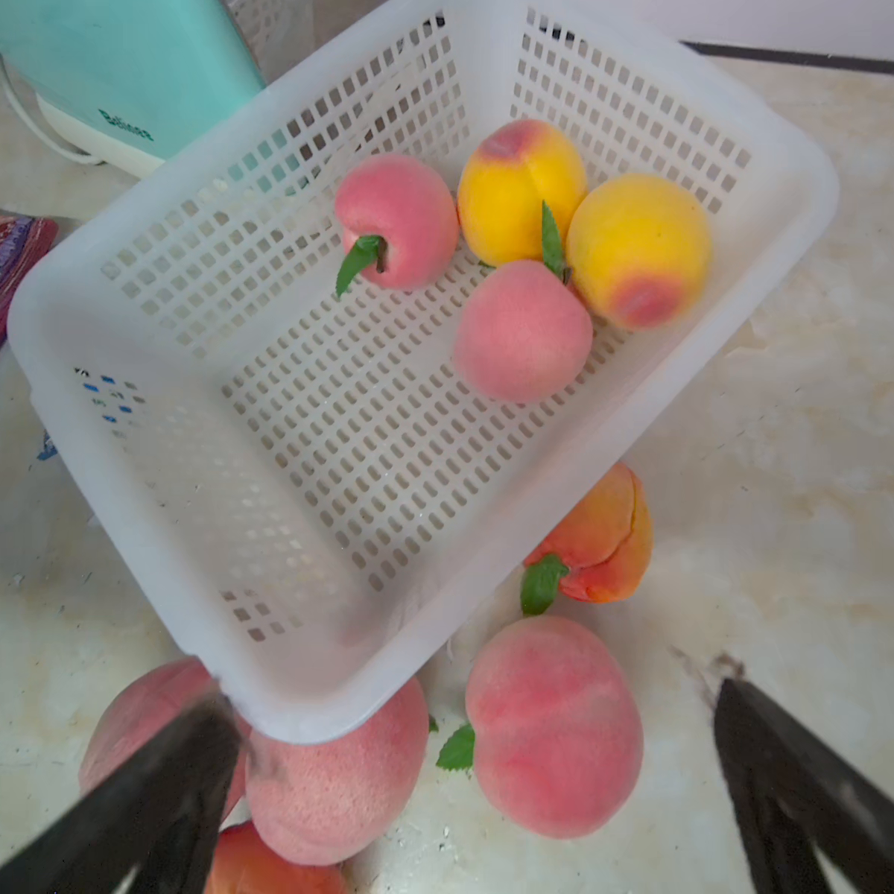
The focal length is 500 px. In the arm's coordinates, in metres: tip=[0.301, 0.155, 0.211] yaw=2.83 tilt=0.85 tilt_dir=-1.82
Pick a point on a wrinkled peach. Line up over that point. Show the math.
Wrinkled peach: pixel (552, 712)
Going straight down, the gripper lands at: (498, 677)
Error right in the picture ≈ 0.022 m
Error up in the picture ≈ -0.012 m
Picture right, in the arm's axes = (cos(yaw), sin(yaw)) = (cos(2.83), sin(2.83)) = (-0.952, 0.307)
Picture up, in the arm's axes = (-sin(yaw), cos(yaw)) = (-0.307, -0.952)
Move = error right × picture right + error up × picture up = 0.022 × (-0.952, 0.307) + (-0.012) × (-0.307, -0.952) = (-0.017, 0.018) m
Goal = tip + move = (0.301, 0.155) + (-0.017, 0.018) = (0.284, 0.173) m
Distance to move = √((-0.017)² + 0.018²) = 0.025 m
Lined up before moving (within 0.02 m)? 0.025 ≥ 0.02, so no
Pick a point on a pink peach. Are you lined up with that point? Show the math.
Pink peach: pixel (527, 330)
Going straight down, the gripper lands at: (498, 677)
Error right in the picture ≈ 0.017 m
Error up in the picture ≈ 0.157 m
Picture right, in the arm's axes = (cos(yaw), sin(yaw)) = (cos(2.83), sin(2.83)) = (-0.952, 0.307)
Picture up, in the arm's axes = (-sin(yaw), cos(yaw)) = (-0.307, -0.952)
Move = error right × picture right + error up × picture up = 0.017 × (-0.952, 0.307) + 0.157 × (-0.307, -0.952) = (-0.064, -0.144) m
Goal = tip + move = (0.301, 0.155) + (-0.064, -0.144) = (0.237, 0.011) m
Distance to move = √((-0.064)² + (-0.144)²) = 0.158 m
Lined up (within 0.02 m)? 0.158 ≥ 0.02, so no
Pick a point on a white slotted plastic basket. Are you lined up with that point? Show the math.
White slotted plastic basket: pixel (319, 498)
Going straight down, the gripper lands at: (498, 677)
Error right in the picture ≈ -0.112 m
Error up in the picture ≈ 0.090 m
Picture right, in the arm's axes = (cos(yaw), sin(yaw)) = (cos(2.83), sin(2.83)) = (-0.952, 0.307)
Picture up, in the arm's axes = (-sin(yaw), cos(yaw)) = (-0.307, -0.952)
Move = error right × picture right + error up × picture up = -0.112 × (-0.952, 0.307) + 0.090 × (-0.307, -0.952) = (0.079, -0.120) m
Goal = tip + move = (0.301, 0.155) + (0.079, -0.120) = (0.380, 0.035) m
Distance to move = √(0.079² + (-0.120)²) = 0.144 m
Lined up (within 0.02 m)? 0.144 ≥ 0.02, so no
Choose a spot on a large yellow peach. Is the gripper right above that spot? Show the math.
Large yellow peach: pixel (522, 172)
Going straight down, the gripper lands at: (498, 677)
Error right in the picture ≈ 0.016 m
Error up in the picture ≈ 0.249 m
Picture right, in the arm's axes = (cos(yaw), sin(yaw)) = (cos(2.83), sin(2.83)) = (-0.952, 0.307)
Picture up, in the arm's axes = (-sin(yaw), cos(yaw)) = (-0.307, -0.952)
Move = error right × picture right + error up × picture up = 0.016 × (-0.952, 0.307) + 0.249 × (-0.307, -0.952) = (-0.092, -0.232) m
Goal = tip + move = (0.301, 0.155) + (-0.092, -0.232) = (0.209, -0.077) m
Distance to move = √((-0.092)² + (-0.232)²) = 0.250 m
Lined up (within 0.02 m)? 0.250 ≥ 0.02, so no
